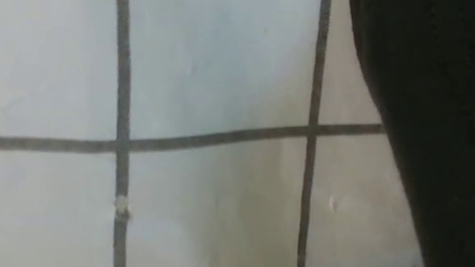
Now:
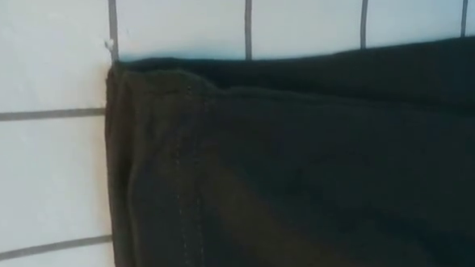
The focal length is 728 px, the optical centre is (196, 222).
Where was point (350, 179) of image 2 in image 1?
out of view
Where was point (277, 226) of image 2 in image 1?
out of view
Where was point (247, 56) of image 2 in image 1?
out of view
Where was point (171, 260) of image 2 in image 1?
out of view
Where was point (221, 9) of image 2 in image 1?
out of view
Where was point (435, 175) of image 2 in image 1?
out of view
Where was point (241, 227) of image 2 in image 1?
out of view
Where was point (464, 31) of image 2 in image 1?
out of view
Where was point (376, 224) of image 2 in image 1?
out of view
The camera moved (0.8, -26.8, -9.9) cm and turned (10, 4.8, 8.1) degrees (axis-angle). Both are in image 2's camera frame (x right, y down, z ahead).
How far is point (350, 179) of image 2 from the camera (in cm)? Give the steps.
Same point in image 1: out of view, so can't triangulate
Depth ≈ 25.4 cm
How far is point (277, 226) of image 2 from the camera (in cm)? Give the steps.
Same point in image 1: out of view, so can't triangulate
Depth ≈ 23.7 cm
